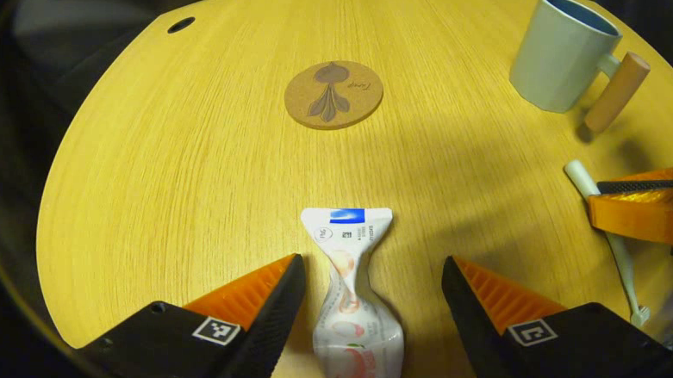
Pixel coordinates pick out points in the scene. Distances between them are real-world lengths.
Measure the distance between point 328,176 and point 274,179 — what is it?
38mm

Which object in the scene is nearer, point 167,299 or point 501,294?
point 501,294

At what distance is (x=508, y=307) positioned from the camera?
0.086m

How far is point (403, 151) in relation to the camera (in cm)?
18.7

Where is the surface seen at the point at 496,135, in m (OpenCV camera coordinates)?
(0.122, -0.044, 0.182)

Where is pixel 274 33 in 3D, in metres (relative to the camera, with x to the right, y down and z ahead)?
(-0.081, -0.205, 0.273)

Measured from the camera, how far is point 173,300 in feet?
0.519

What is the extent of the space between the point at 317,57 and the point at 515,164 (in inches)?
8.28

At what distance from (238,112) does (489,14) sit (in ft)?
1.167

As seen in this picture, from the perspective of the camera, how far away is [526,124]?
18.3cm

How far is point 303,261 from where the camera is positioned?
0.164 meters

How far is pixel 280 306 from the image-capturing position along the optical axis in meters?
0.112

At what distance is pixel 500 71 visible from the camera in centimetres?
21.0

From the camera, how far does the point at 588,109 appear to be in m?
0.181

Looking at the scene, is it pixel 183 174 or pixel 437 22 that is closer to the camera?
pixel 183 174

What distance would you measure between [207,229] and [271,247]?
0.170ft

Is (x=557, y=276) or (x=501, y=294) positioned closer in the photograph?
(x=501, y=294)

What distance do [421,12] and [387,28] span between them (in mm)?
72

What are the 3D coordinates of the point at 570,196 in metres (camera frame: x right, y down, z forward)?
(0.173, 0.014, 0.152)

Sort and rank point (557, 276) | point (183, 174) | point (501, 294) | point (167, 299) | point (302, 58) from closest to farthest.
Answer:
point (501, 294) < point (557, 276) < point (167, 299) < point (183, 174) < point (302, 58)

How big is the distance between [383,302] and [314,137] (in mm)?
137

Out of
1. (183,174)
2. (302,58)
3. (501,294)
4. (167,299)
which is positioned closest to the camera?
(501,294)

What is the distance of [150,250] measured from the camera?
176 mm
